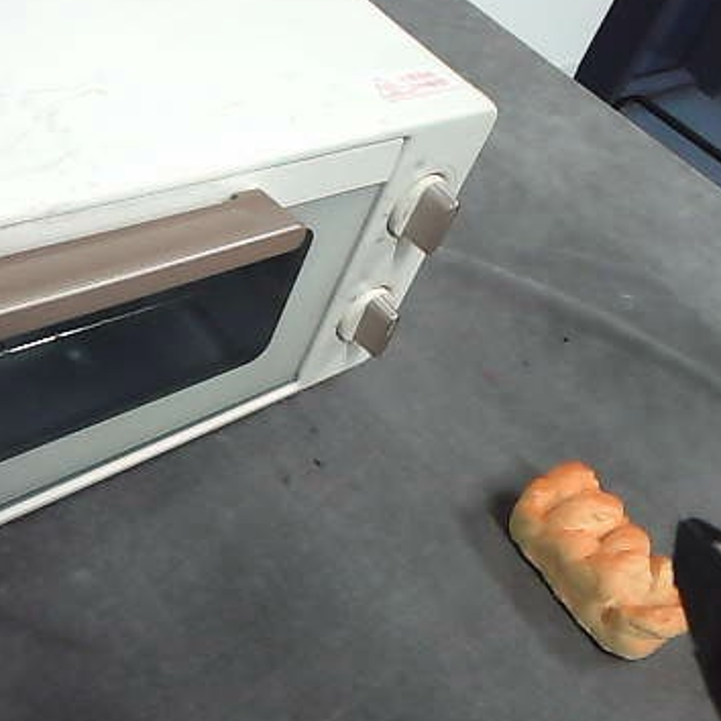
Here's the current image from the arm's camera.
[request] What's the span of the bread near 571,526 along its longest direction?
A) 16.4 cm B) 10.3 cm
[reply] B
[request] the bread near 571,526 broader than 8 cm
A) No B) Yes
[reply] A
